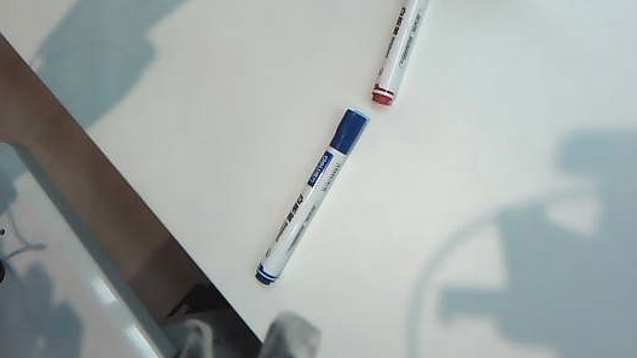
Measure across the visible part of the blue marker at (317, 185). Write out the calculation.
Physical size ≈ 14.6 cm
Edge pixels: (262, 282), (359, 112)
Size in pixels = sqrt((359 - 262)^2 + (282 - 112)^2) = 196 px
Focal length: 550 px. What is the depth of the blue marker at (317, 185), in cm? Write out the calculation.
Depth = focal length * physical size / size in pixels = 550 * 14.6 / 196 = 41.0 cm
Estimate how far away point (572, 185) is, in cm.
35.9
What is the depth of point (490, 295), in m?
0.365
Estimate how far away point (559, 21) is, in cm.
37.6
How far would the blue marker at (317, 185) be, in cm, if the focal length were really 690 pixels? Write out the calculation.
Depth = focal length * physical size / size in pixels = 690 * 14.6 / 196 = 51.4 cm
